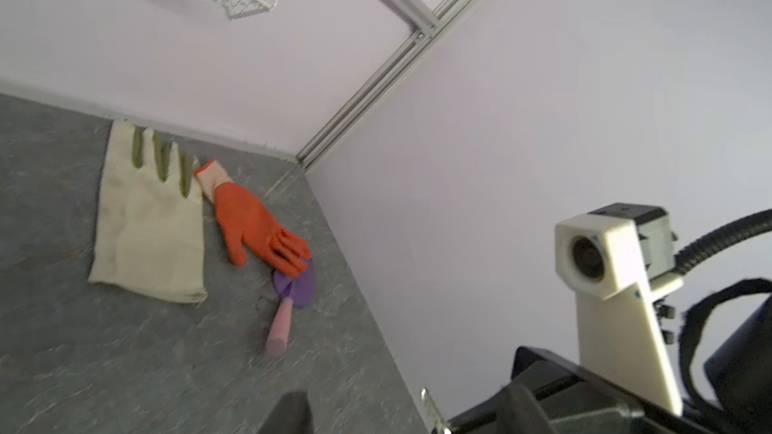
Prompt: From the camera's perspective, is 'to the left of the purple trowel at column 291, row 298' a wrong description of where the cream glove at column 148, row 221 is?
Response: no

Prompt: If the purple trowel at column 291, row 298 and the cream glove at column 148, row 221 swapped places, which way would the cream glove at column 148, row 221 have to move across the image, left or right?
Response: right

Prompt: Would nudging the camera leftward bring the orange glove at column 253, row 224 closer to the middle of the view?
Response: yes

